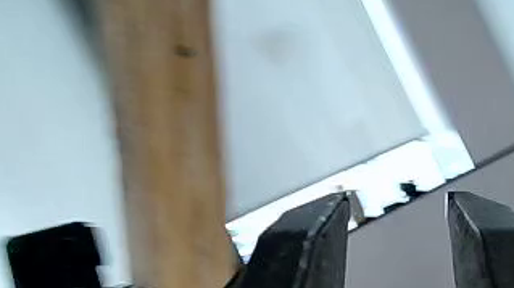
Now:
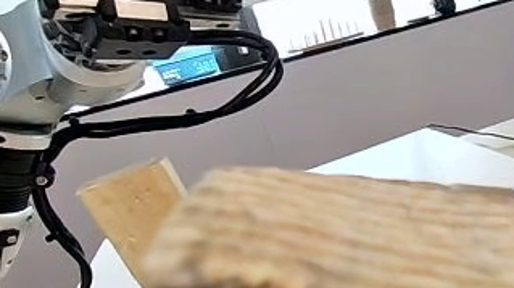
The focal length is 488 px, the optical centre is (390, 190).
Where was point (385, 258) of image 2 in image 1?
out of view
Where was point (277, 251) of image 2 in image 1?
out of view
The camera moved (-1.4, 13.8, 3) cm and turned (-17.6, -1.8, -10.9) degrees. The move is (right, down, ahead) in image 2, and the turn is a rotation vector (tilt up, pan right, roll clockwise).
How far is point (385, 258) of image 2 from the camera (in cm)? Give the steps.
Match in image 1: out of view, so can't triangulate
Estimated depth ≈ 6.0 cm
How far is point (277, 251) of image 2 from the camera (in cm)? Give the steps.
Match in image 1: out of view, so can't triangulate
Estimated depth ≈ 6.0 cm
